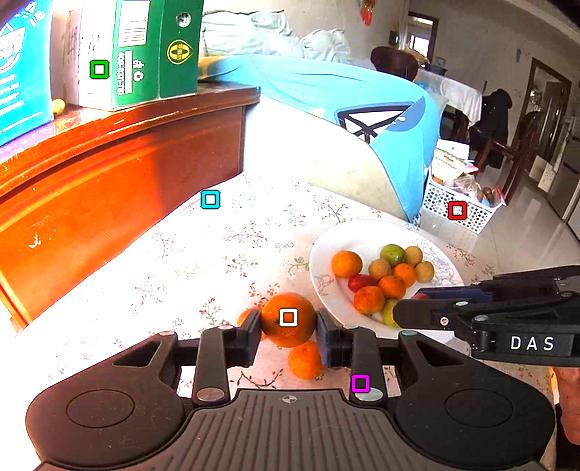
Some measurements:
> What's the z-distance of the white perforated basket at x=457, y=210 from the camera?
It's roughly 43.7in from the lens.
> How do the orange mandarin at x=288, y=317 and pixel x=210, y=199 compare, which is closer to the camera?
Going with the orange mandarin at x=288, y=317.
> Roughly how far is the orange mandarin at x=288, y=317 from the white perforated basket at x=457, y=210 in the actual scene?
Best guess: 50.3in.
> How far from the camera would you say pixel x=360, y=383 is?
It's roughly 2.5in from the lens.
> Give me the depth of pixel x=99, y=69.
Somewhere near 7.5in.
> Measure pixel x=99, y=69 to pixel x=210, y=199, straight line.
10.0in or so.
